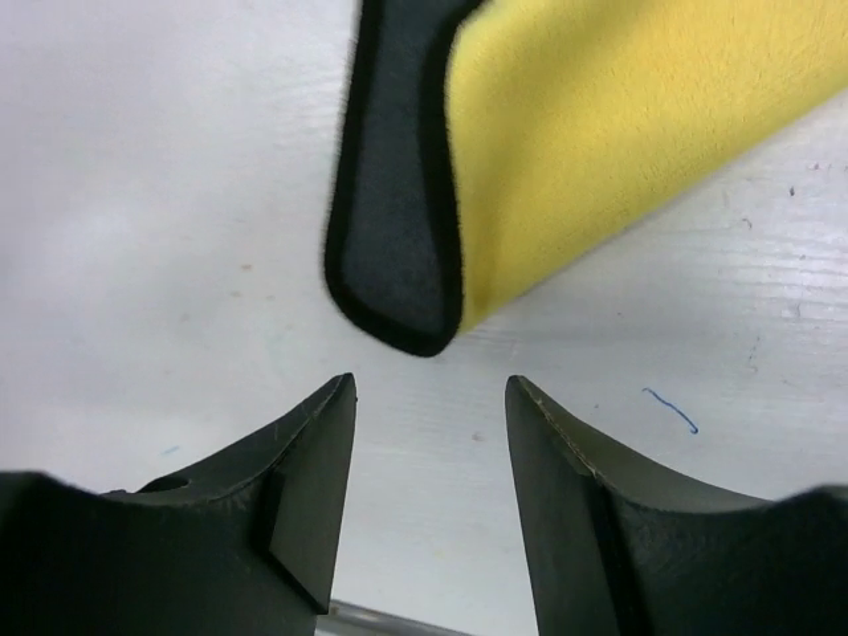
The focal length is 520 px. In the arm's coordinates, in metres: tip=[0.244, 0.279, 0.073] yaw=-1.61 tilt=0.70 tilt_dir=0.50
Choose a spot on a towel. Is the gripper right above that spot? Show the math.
Towel: at (517, 129)
Going straight down, the gripper lands at: (492, 332)
Gap right in the picture ≈ 0.012 m
Gap up in the picture ≈ 0.073 m
Picture right, in the arm's axes = (cos(yaw), sin(yaw)) = (cos(-1.61), sin(-1.61)) = (-0.039, -0.999)
Picture up, in the arm's axes = (-sin(yaw), cos(yaw)) = (0.999, -0.039)
Move = gap right · picture right + gap up · picture up = 0.012 · (-0.039, -0.999) + 0.073 · (0.999, -0.039) = (0.072, -0.015) m
Goal = tip + move = (0.244, 0.279) + (0.072, -0.015) = (0.316, 0.264) m
Distance to move = √(0.072² + (-0.015)²) = 0.074 m
Lined up (within 0.02 m)? 0.074 ≥ 0.02, so no
